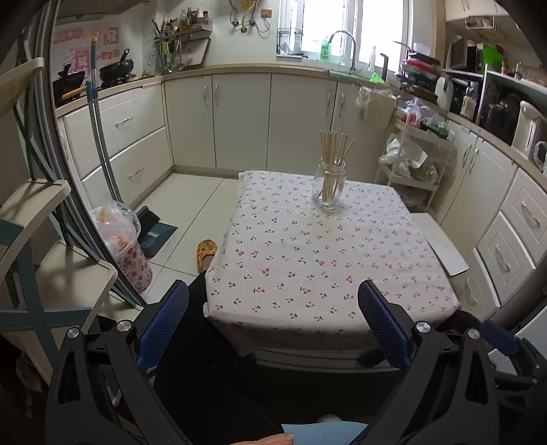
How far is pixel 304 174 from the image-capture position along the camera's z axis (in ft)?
4.509

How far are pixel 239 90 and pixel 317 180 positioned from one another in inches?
35.99

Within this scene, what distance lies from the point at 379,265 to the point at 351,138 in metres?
0.972

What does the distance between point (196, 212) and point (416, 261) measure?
1120 millimetres

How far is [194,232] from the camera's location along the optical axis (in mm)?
1074

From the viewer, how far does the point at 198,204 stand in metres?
1.253

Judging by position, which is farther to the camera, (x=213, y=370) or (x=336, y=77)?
(x=336, y=77)

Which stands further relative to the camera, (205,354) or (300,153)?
(300,153)

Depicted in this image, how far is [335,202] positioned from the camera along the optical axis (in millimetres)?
559

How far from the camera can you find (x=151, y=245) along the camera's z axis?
89.3 centimetres

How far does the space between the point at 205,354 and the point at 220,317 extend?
0.068 metres

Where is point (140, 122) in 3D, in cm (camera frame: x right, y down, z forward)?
(-80.8, -61.8, 100.5)

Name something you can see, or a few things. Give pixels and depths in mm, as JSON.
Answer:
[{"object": "table", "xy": [308, 274], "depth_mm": 385}]

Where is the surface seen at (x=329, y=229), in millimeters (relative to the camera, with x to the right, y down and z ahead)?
(137, 15, 492)

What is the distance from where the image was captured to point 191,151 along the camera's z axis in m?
1.399

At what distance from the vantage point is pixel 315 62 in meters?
1.286

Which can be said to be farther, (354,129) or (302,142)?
(302,142)

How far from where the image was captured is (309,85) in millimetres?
991
